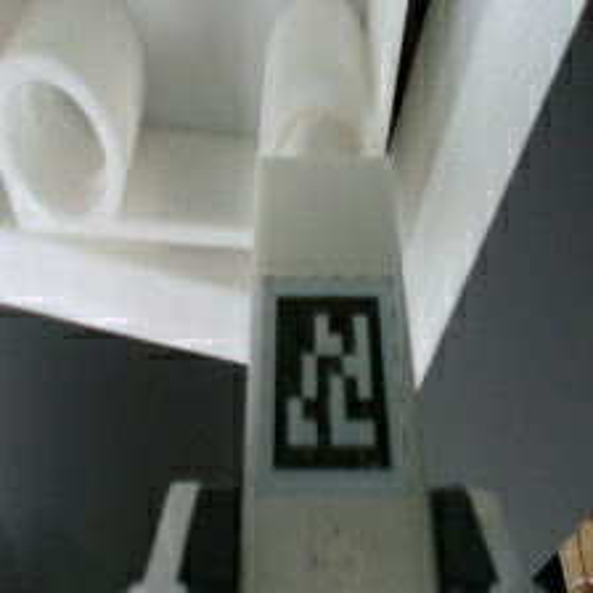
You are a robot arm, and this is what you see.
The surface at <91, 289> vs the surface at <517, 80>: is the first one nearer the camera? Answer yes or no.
no
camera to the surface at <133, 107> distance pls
around 123 mm
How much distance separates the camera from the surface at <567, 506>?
around 255 mm
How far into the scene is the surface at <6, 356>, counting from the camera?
around 195 mm
